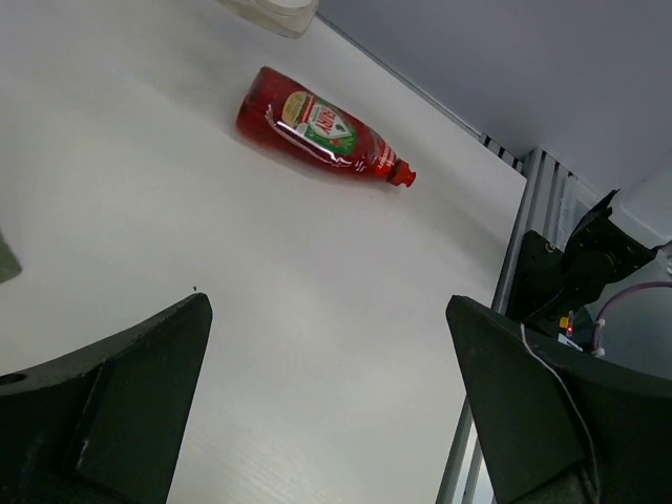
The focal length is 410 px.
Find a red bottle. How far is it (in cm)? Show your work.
Position in the image: (284, 116)
Edge pixels: (246, 95), (410, 183)
Apparent size = √((410 − 246)² + (183 − 95)²) = 186 px
Physical size ≈ 20.5 cm
Depth = focal length × physical size / apparent size = 410 × 20.5 / 186 = 45.2 cm
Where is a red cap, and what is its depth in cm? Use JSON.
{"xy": [402, 175], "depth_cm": 46.9}
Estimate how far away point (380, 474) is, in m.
0.33
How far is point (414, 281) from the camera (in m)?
0.44
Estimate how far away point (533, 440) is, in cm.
9.0
